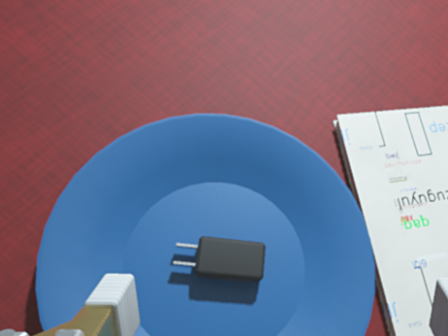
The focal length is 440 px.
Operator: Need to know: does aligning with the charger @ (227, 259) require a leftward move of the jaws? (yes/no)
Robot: Yes.
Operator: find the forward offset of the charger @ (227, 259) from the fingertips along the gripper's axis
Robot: Around 14.3 centimeters forward.
